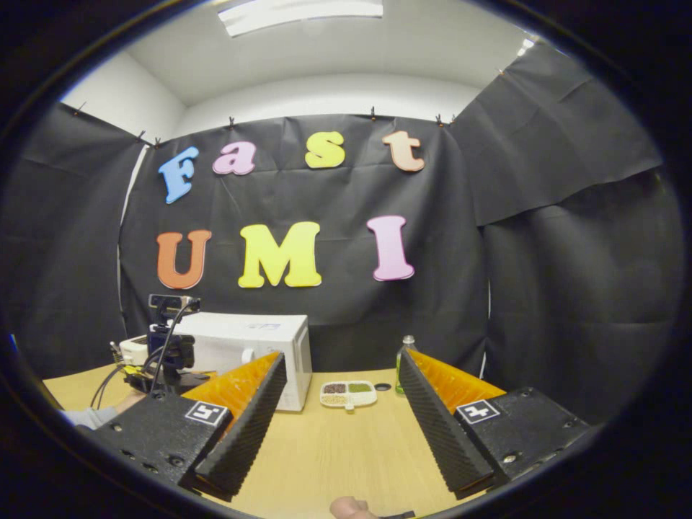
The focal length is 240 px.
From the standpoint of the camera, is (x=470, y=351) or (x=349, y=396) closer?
(x=349, y=396)

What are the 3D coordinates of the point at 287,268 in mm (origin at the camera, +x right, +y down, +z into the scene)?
(-227, 40, 886)

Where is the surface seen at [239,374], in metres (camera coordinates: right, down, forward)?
(-0.061, 0.076, 0.108)

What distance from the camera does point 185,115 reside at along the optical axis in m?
1.222

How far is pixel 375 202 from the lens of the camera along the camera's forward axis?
923 mm

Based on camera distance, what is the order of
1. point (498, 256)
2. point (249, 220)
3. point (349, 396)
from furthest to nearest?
1. point (249, 220)
2. point (498, 256)
3. point (349, 396)

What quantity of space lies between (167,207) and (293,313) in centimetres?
82.6

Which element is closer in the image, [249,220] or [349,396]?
[349,396]

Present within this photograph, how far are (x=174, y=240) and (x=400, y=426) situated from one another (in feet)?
3.749

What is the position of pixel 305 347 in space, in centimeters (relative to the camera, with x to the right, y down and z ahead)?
(-11.7, 29.2, 62.6)

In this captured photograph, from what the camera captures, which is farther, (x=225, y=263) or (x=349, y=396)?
(x=225, y=263)

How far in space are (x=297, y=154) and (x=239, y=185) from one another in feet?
1.021

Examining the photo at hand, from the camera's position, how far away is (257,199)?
90.7cm

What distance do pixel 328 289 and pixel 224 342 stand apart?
0.477m

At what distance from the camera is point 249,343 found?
454 mm

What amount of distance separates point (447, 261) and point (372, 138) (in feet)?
2.460

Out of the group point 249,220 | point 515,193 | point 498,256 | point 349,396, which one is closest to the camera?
point 349,396

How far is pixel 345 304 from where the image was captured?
0.855m

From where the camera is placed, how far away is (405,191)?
0.930 meters

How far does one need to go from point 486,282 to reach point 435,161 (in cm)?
66.6

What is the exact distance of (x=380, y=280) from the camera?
2.858 ft

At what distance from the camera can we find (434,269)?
0.889 metres

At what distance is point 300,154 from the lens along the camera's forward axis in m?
0.953
